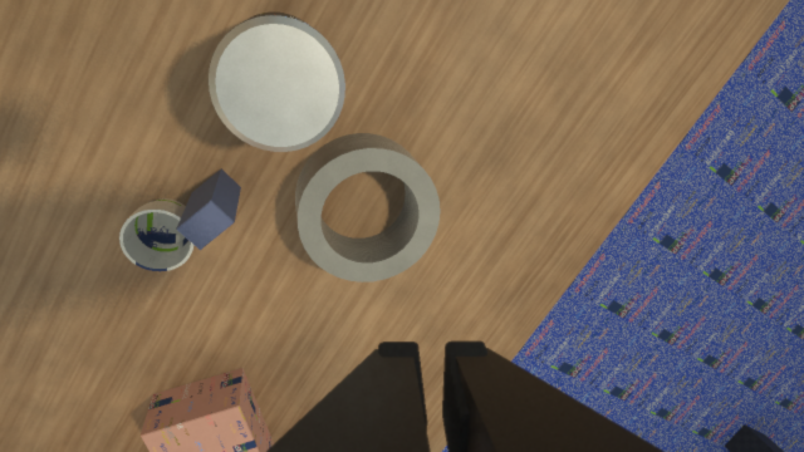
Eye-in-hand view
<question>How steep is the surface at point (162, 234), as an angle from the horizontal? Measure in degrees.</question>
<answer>0</answer>
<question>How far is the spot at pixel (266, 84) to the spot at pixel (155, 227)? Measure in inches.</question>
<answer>7.4</answer>
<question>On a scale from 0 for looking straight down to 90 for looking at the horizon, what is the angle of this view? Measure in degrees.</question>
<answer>27</answer>
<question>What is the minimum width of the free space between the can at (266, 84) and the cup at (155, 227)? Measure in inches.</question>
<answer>3.5</answer>
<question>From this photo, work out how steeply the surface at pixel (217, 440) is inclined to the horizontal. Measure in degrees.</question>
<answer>0</answer>
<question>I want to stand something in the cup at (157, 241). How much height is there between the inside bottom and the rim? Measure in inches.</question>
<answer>1.3</answer>
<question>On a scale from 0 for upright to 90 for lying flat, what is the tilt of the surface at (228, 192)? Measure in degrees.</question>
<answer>0</answer>
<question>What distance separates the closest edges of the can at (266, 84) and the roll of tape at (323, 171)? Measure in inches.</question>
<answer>1.2</answer>
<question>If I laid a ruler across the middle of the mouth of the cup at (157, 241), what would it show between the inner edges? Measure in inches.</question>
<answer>1.8</answer>
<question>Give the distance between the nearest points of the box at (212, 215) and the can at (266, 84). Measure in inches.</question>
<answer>2.1</answer>
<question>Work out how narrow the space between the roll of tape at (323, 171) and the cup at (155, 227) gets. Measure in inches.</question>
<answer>3.0</answer>
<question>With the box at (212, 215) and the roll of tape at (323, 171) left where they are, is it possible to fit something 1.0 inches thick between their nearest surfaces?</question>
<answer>yes</answer>
